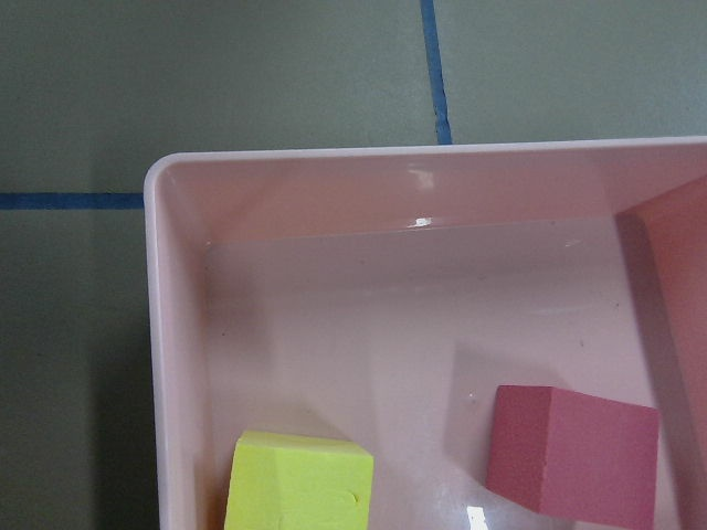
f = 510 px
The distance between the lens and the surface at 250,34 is 34 cm.
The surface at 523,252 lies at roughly 34 cm from the camera.
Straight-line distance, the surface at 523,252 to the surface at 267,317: 17 cm.
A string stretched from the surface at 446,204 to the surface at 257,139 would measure 13 cm.
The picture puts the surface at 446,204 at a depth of 30 cm.
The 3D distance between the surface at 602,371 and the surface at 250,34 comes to 32 cm.
